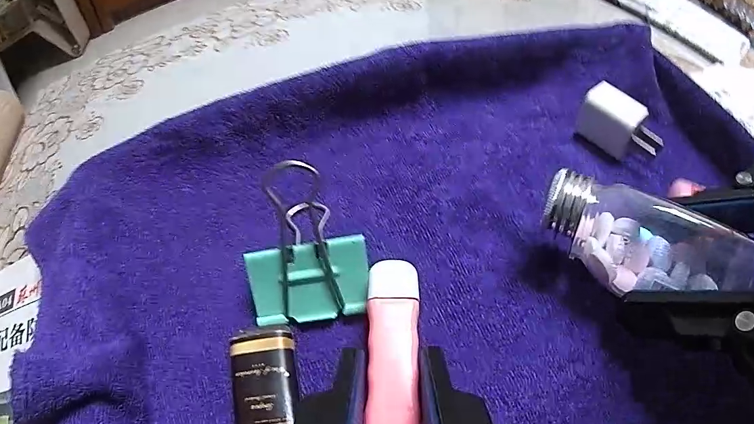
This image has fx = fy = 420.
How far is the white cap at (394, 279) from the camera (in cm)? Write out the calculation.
Real size ≈ 1.6 cm
Opposite edges: (368, 279), (418, 280)
Size in pixels = √((418 - 368)² + (280 - 279)²) = 50 px
Depth = focal length × real size / size in pixels = 420 × 1.6 / 50 = 13.4 cm
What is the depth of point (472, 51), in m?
0.190
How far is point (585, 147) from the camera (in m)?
0.189
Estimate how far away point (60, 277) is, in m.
0.117
